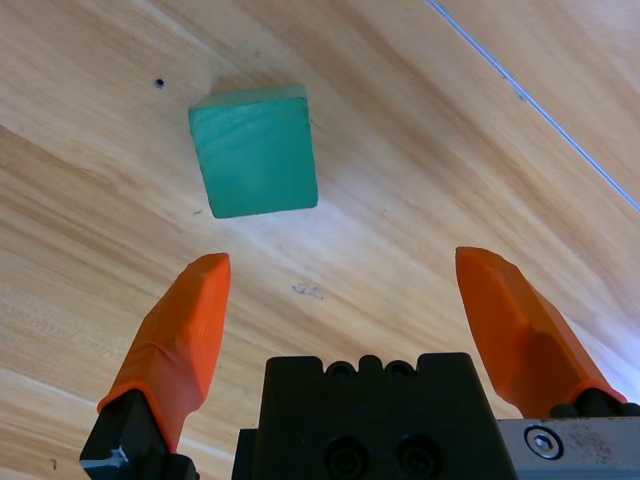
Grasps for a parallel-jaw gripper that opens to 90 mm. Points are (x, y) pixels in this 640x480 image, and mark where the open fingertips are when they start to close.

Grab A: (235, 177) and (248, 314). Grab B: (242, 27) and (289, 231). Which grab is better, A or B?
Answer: B

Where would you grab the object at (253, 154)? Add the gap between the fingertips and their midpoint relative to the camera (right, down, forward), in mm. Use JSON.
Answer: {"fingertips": [[187, 152], [337, 132]], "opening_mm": 64, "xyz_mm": [-24, -42, 165]}

